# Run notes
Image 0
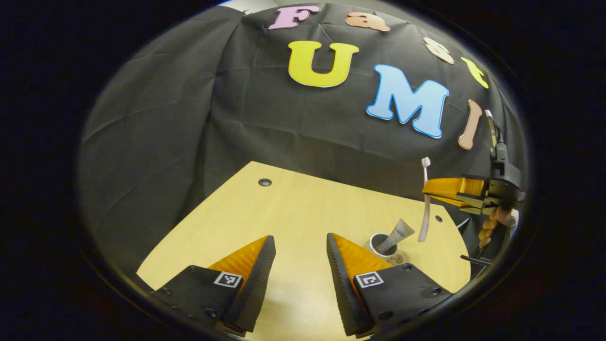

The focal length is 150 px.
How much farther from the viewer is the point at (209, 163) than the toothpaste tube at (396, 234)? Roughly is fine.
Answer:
621 mm.
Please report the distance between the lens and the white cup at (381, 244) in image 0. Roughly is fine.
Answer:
319 mm.
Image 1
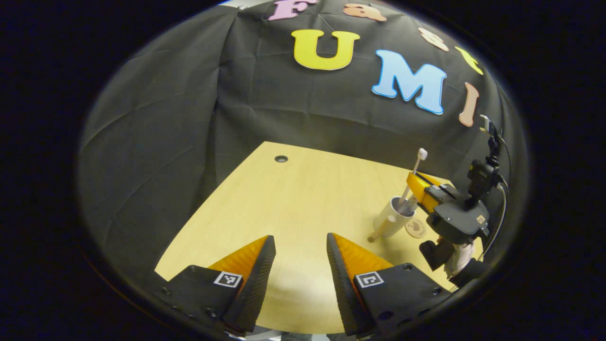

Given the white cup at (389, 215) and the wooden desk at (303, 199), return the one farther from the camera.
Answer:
The wooden desk.
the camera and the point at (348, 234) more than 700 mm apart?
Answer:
No.
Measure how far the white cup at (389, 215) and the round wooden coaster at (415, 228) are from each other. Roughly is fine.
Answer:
217 mm.
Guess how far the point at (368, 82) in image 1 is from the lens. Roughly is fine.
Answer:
558 mm.
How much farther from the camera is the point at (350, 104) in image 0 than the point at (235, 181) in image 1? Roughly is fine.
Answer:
124 mm.
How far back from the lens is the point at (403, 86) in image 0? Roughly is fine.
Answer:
461 mm.
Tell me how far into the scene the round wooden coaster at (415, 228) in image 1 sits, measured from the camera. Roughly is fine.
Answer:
360 mm.
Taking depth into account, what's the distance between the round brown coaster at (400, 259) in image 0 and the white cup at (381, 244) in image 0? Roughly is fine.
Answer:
140 mm.
